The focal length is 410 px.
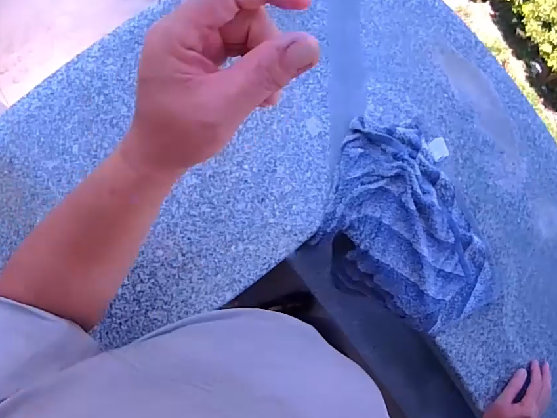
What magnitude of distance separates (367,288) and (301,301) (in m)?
0.823

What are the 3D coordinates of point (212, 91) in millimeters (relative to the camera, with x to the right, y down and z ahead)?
(-33, -61, 201)

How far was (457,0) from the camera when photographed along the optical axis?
7.593 m

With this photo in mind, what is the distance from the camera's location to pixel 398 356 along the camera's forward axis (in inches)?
50.67

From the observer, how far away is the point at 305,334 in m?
0.451

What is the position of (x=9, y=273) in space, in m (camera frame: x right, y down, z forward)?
(-0.226, 0.062, 0.289)

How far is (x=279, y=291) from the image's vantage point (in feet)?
4.483

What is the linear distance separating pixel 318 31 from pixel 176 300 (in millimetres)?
428

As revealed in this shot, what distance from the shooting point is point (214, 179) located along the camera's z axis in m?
0.513

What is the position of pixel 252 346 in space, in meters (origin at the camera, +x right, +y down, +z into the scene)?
(-0.020, 0.133, 0.376)

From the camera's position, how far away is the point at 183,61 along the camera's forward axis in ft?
0.650

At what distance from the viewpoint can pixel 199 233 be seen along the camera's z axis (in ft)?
1.646

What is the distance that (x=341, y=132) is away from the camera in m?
0.545

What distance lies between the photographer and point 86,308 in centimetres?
32.1
